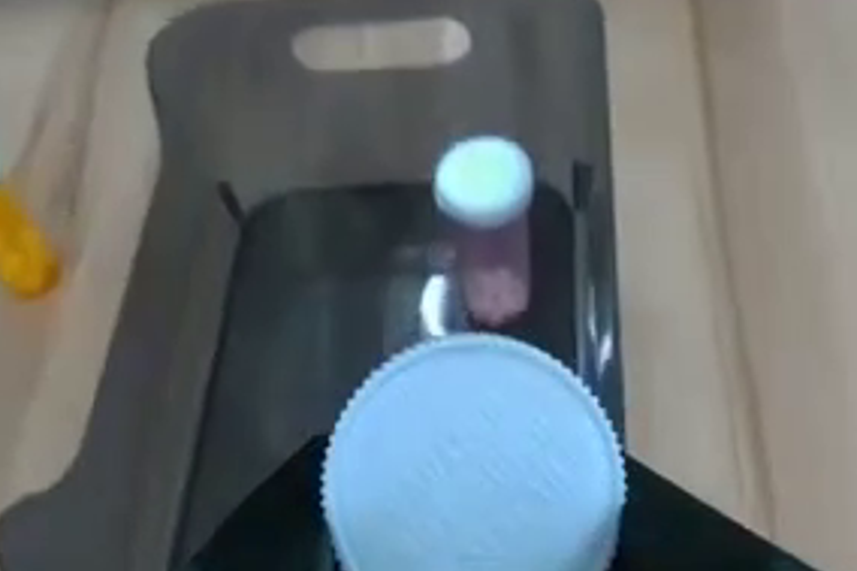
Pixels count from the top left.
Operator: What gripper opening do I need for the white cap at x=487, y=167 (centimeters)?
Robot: 2.7 cm
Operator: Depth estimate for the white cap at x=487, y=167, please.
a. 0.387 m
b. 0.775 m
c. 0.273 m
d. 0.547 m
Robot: c.
